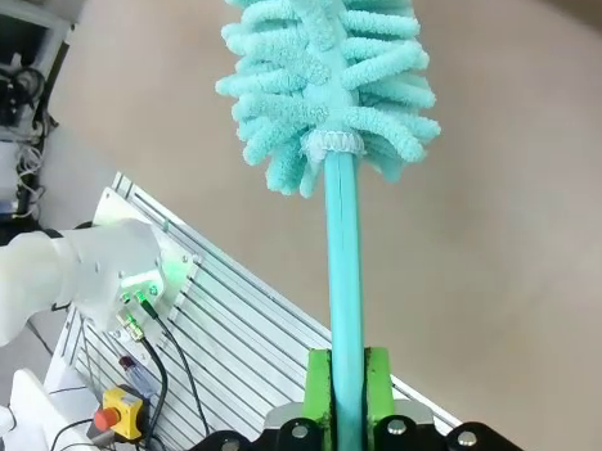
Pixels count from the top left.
point <556, 172> vs point <108, 73> farther:
point <108, 73>
distance from camera to point <34, 419>:
79.3 cm
point <296, 180> camera distance:
15.0 cm
point <161, 156> rearward offset from point <250, 80>:
43.0 cm
point <26, 91> depth from viewpoint:
176.2 cm
Euclidean distance point <556, 172> to point <26, 91>:
208.6 cm
true distance point <161, 156> to point <296, 180>:
46.7 cm
